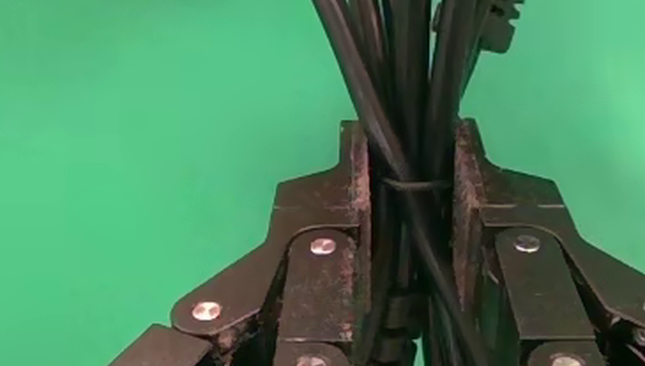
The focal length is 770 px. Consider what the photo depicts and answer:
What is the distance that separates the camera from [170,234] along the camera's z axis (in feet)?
0.952

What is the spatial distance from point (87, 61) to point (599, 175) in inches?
7.78

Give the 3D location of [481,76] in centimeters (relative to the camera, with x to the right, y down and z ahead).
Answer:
(5.5, -3.7, 26.1)

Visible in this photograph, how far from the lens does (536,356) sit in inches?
3.77

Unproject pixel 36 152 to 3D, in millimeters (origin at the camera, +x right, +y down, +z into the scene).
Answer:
(-112, -12, 309)

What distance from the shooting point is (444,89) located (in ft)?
0.465

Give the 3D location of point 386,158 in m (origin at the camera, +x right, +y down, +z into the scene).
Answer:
(0.012, -0.005, 0.147)

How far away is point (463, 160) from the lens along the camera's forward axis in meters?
0.147

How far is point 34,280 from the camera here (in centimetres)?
30.5

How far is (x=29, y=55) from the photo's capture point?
314 millimetres

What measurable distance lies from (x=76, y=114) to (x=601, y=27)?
0.652 ft

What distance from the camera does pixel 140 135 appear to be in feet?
0.974

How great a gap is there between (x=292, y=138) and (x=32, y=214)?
110 millimetres

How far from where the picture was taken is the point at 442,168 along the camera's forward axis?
0.490 ft

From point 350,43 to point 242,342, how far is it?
61 millimetres

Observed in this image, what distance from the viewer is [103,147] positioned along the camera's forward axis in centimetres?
30.1

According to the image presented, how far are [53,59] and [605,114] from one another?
21.1cm
